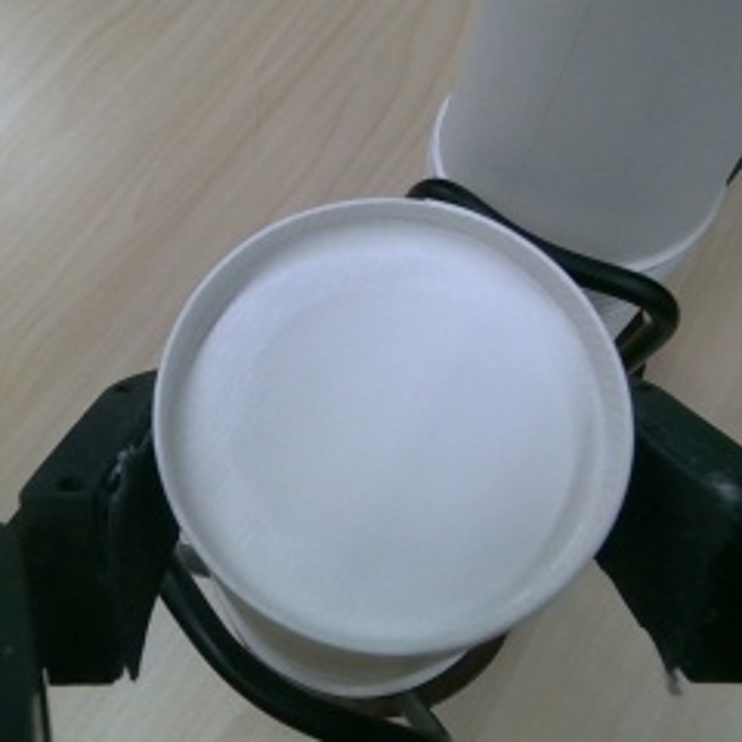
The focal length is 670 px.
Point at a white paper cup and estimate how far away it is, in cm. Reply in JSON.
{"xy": [391, 406], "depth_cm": 8.0}
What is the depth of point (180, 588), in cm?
10.1
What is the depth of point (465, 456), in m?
0.08
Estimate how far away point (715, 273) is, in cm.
27.9
